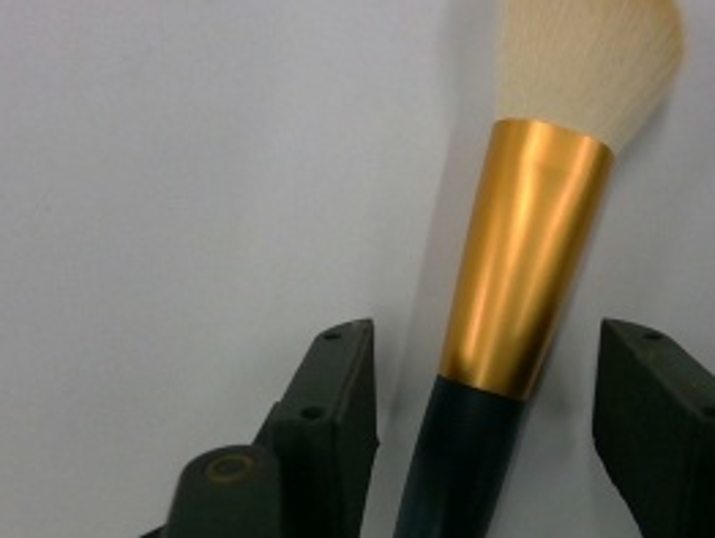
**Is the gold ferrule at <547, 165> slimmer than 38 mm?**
Yep.

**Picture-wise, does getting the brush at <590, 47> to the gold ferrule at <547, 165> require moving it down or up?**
Down.

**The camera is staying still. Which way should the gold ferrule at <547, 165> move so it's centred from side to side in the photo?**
Left.

